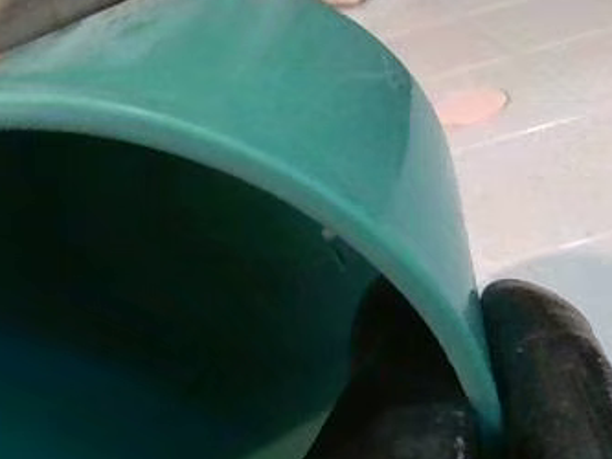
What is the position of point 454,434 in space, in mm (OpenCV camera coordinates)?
(13, 17, 61)

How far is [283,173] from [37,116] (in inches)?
0.78

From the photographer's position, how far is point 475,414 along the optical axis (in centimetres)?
6.4

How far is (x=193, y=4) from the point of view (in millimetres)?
97

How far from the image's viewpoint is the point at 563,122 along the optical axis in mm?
386

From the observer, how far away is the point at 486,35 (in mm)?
529

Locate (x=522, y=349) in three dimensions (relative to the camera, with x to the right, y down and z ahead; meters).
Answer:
(0.021, 0.012, 0.070)

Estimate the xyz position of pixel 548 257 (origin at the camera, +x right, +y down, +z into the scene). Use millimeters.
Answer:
(100, 12, 296)

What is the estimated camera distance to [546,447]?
0.058 metres

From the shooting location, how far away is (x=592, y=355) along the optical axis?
67mm

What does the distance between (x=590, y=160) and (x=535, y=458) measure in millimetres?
316

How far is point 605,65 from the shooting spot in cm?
42.8

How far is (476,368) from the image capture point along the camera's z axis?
63mm

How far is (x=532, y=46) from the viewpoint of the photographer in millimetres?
487

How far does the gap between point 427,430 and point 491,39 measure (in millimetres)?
499
